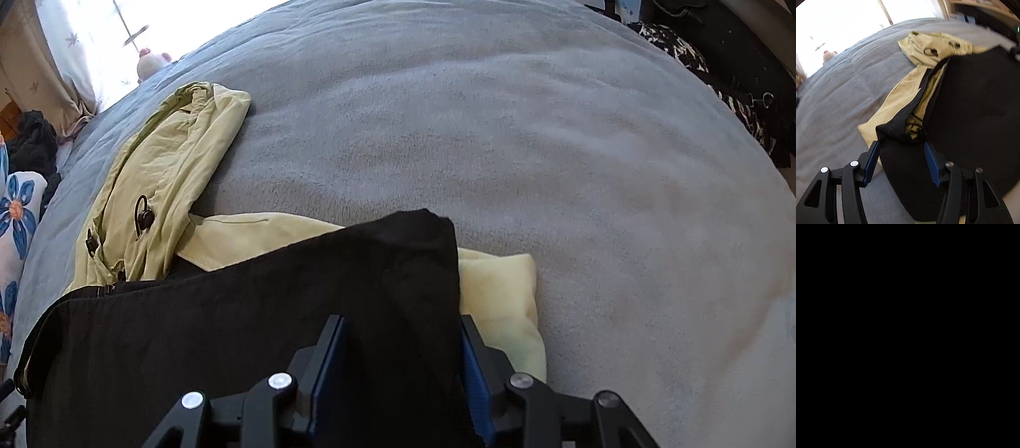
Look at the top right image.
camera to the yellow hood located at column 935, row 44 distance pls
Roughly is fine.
26 cm

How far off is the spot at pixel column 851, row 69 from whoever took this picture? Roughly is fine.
35 cm

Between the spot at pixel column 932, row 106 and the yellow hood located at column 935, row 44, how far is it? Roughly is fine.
22 cm

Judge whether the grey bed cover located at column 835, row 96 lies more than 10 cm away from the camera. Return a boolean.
true

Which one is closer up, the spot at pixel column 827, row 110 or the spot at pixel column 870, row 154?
the spot at pixel column 870, row 154

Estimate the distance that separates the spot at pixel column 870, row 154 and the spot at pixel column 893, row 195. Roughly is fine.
8 cm

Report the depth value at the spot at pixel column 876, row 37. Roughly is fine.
55 cm

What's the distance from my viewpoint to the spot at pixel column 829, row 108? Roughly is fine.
26 cm

